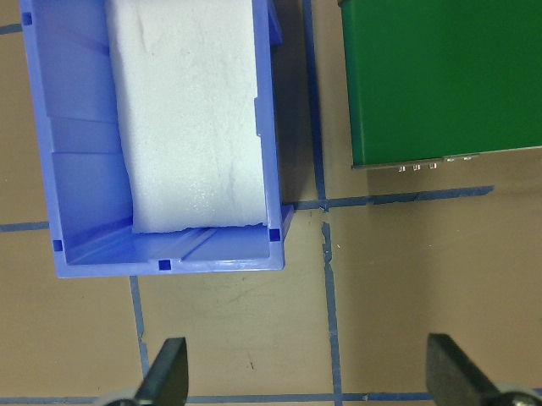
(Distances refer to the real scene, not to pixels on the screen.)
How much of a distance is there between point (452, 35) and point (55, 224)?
38.4 cm

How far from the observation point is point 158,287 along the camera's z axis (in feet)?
1.58

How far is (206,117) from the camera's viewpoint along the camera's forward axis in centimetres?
41.8

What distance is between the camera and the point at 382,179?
1.428 ft

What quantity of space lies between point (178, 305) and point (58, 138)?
0.24 meters

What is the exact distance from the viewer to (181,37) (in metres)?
0.41

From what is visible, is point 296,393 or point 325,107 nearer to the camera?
point 325,107

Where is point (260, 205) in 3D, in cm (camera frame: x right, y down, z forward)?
(-1.4, 0.2, 42.4)

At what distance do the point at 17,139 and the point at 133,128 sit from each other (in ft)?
0.56

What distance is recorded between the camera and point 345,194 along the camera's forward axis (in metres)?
0.44

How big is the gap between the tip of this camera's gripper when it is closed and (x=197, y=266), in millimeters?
183

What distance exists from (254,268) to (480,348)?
303mm

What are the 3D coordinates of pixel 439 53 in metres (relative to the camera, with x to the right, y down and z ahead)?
(0.147, -0.134, 0.348)

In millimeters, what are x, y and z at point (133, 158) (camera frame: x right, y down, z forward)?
(-153, -50, 430)

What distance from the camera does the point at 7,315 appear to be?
0.51 meters

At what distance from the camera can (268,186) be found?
0.31m

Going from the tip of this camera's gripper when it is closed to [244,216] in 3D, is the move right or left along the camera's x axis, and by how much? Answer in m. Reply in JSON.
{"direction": "left", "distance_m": 0.044}

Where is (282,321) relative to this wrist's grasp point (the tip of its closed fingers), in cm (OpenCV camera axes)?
(-0.2, 8.3, 31.0)

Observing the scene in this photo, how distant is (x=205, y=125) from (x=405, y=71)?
20.5 centimetres

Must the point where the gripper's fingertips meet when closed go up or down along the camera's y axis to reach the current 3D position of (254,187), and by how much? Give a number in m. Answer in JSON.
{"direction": "up", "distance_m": 0.076}

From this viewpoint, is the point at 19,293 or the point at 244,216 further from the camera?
the point at 19,293

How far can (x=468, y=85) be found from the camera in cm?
34.8

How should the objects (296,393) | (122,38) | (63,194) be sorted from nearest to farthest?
(63,194), (122,38), (296,393)

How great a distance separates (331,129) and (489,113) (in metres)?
0.15

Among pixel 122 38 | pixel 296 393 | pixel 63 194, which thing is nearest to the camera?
pixel 63 194

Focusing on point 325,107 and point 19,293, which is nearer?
point 325,107

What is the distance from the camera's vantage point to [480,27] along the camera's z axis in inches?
13.45
